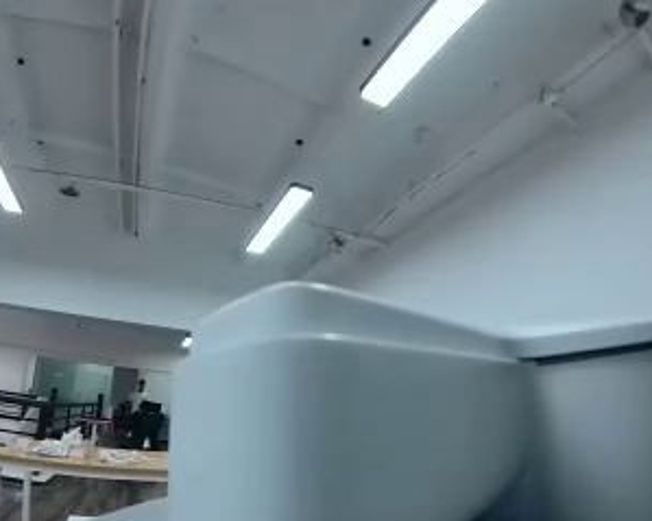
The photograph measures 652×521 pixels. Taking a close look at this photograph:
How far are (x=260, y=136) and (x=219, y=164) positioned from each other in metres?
0.558

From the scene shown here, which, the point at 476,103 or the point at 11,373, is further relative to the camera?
the point at 11,373

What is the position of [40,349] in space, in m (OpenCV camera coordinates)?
(-4.424, 1.245, 3.822)

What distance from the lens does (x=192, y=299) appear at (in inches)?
157.77

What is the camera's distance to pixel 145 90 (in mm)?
2176

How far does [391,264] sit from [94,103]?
10.767ft

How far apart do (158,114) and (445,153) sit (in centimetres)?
239.5

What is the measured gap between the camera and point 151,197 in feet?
10.797

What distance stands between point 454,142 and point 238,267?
3097 millimetres

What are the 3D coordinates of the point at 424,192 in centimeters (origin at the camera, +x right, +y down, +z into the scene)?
(91.0, -63.4, 313.4)

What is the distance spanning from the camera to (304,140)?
283.7 cm

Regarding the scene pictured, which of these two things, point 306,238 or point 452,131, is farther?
point 306,238

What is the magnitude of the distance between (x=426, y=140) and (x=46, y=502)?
458.3cm

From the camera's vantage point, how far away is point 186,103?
240.2 centimetres

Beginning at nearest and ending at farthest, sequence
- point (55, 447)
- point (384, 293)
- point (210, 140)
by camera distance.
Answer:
point (55, 447) < point (210, 140) < point (384, 293)

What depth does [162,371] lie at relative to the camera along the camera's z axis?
4.757 m

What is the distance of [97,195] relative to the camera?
321.6 centimetres

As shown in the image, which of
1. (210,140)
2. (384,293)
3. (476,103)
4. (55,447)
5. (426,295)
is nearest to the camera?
(55,447)

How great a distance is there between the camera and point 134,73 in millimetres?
2043

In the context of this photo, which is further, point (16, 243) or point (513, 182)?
point (16, 243)

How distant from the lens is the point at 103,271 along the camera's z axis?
3524 millimetres

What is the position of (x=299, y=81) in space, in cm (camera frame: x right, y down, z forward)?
(-15.2, -130.0, 233.0)

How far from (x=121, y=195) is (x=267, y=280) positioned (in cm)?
229.6
